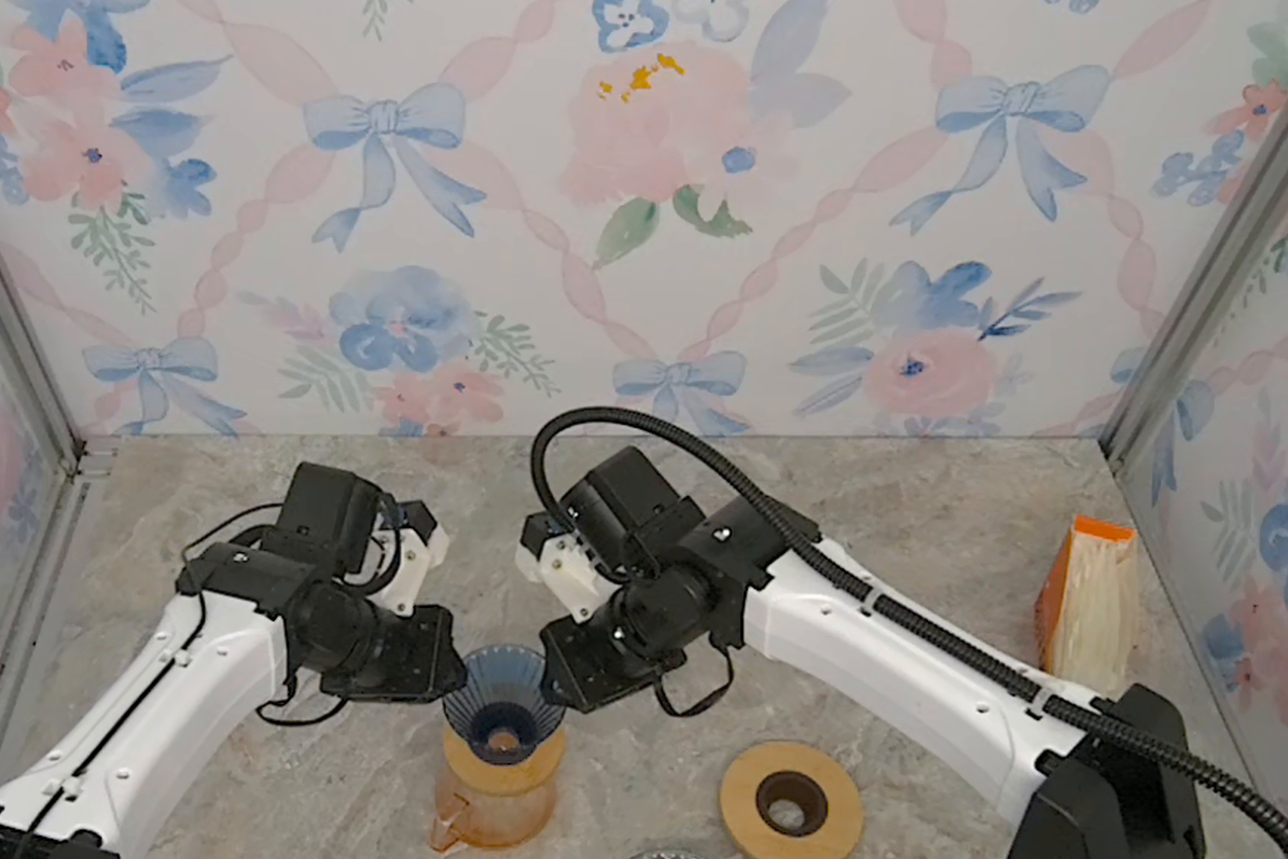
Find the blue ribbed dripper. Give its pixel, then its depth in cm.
(502, 715), 89.8 cm
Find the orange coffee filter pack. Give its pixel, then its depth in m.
(1088, 589), 0.980 m
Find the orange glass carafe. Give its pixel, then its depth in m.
(483, 808), 0.938 m
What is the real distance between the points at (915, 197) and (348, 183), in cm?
53.0
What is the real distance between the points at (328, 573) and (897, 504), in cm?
74.7
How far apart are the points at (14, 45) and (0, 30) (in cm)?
1.4
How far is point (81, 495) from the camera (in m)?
1.211
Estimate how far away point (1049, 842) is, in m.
0.498
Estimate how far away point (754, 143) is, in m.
0.999
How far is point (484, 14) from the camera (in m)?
0.914
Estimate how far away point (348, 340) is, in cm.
116.2
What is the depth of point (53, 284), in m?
1.107
